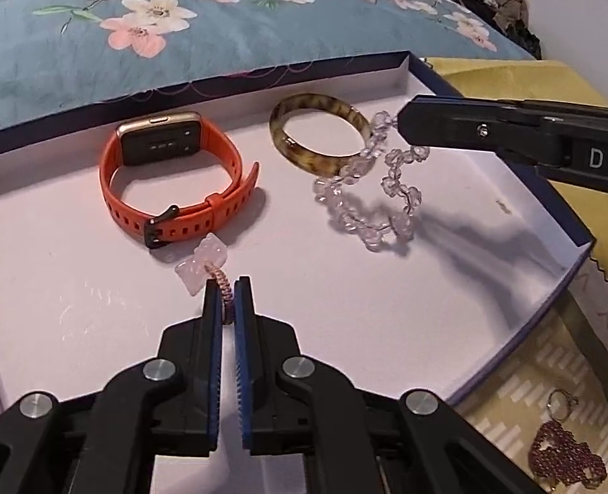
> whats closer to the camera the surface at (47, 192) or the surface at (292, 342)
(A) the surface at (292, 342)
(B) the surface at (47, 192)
A
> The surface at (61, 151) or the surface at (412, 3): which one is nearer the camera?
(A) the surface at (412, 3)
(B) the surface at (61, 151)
B
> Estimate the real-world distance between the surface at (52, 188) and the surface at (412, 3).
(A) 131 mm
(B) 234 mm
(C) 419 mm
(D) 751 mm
D
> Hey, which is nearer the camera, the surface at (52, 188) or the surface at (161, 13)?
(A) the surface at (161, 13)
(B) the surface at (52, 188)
B
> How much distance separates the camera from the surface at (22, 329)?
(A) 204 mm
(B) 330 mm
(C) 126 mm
C
